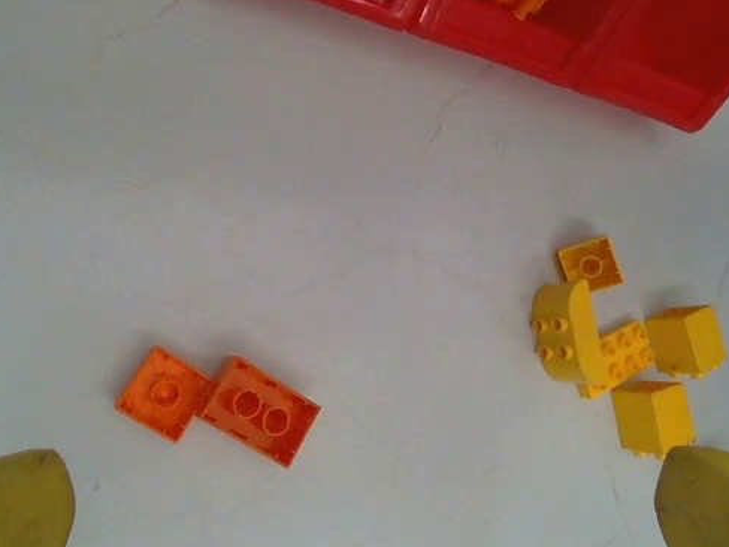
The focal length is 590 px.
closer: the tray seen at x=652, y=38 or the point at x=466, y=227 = The point at x=466, y=227.
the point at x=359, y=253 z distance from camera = 32.1 cm.
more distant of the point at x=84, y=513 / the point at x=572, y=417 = The point at x=572, y=417.
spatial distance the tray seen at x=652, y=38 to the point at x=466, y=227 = 21.9 cm.
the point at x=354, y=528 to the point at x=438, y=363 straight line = 9.8 cm.
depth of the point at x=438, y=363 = 33.5 cm.
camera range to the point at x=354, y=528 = 30.0 cm.
